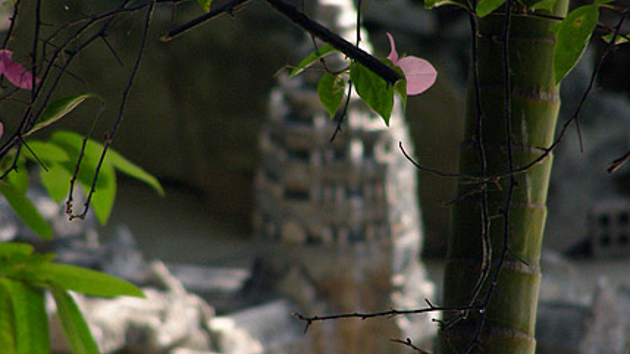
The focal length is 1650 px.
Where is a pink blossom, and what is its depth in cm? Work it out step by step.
Pixel: (413, 69)
Opposite edges: (386, 35), (429, 87)
Apparent span = √((429 - 386)² + (87 - 35)²) = 67 px
Real span ≈ 3.6 cm
Distance from the camera = focal length × real span / apparent span = 1650 × 3.6 / 67 = 88.7 cm
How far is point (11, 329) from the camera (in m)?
1.058
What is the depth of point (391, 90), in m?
0.849
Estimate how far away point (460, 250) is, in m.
0.961
